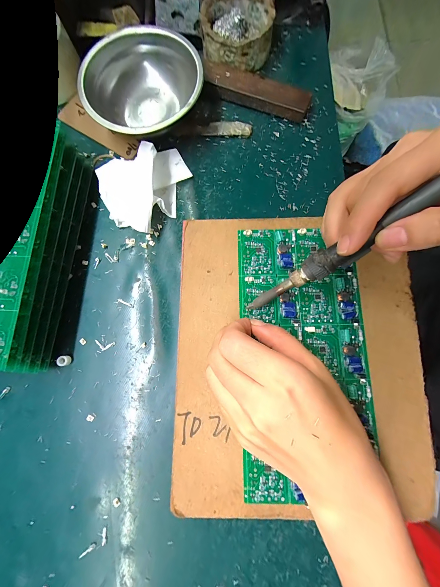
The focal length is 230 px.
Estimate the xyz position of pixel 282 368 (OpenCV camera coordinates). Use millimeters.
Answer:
(35, 42, 129)

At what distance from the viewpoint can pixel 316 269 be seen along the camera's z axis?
16.1 centimetres

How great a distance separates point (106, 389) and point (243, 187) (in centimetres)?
25.4

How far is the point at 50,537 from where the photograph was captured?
20.0 centimetres

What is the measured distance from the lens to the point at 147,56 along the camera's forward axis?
25.3 centimetres

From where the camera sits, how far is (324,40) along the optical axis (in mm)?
300

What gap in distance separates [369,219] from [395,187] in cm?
2.0

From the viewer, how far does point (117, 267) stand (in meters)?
0.244

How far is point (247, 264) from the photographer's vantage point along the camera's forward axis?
0.213 metres

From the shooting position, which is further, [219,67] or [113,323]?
[219,67]

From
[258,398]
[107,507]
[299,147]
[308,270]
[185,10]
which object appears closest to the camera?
[258,398]

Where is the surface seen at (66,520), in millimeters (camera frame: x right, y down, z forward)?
(-134, 198, 201)

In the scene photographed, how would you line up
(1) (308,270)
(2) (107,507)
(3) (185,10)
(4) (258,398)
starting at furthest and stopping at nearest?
(3) (185,10) → (2) (107,507) → (1) (308,270) → (4) (258,398)

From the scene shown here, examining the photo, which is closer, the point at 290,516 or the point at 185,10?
the point at 290,516

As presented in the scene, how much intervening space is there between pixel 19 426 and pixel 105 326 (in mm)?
117

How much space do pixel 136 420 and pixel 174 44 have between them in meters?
0.392

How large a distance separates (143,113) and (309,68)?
0.215m

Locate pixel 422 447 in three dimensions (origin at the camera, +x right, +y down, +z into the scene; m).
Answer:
(0.168, 0.127, 0.191)

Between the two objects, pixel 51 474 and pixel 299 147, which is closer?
pixel 51 474

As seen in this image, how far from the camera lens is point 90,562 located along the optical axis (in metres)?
0.194

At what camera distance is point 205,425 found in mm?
198

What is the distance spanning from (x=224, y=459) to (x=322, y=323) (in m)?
0.141

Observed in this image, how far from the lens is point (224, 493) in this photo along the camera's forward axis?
0.618 ft
